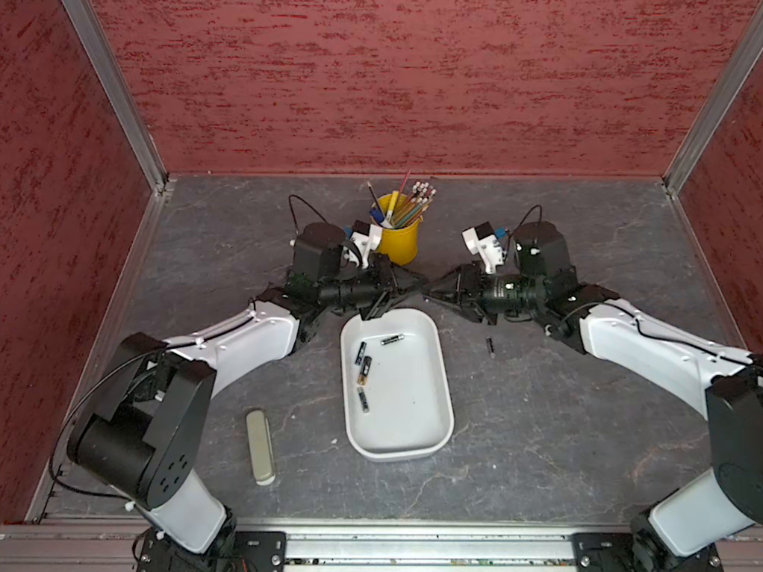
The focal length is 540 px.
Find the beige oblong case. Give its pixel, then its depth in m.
(264, 464), 0.810 m
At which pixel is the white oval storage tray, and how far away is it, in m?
(393, 362), 0.944 m
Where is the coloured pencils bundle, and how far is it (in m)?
(406, 204), 0.989 m
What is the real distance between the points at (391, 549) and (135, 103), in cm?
95.2
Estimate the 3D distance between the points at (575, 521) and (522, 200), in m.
0.636
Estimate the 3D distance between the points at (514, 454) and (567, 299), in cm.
32.1
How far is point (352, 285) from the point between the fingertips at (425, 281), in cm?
13.6
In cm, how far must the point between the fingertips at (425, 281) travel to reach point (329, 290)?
16.9
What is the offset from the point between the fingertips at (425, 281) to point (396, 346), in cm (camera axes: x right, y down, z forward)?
-4.5, 12.8, 11.8
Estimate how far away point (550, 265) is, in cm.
69.1
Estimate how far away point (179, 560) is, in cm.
69.0
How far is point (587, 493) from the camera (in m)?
0.817
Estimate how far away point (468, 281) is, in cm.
78.2
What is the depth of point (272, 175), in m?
1.245
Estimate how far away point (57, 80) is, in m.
0.905
